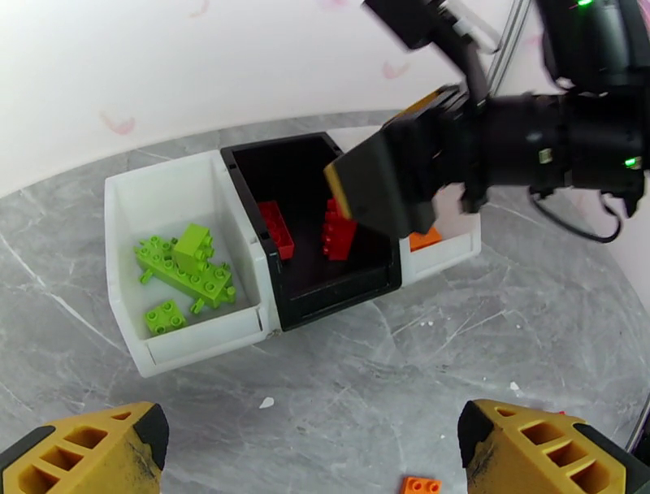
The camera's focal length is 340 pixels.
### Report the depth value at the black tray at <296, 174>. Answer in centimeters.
38.0 centimeters.

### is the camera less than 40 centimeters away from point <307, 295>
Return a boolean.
True

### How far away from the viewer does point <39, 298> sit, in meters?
0.270 meters.

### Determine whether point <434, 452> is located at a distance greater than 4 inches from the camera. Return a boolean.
True

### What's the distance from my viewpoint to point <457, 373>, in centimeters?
29.6 centimeters.

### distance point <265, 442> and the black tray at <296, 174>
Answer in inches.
11.0 inches.

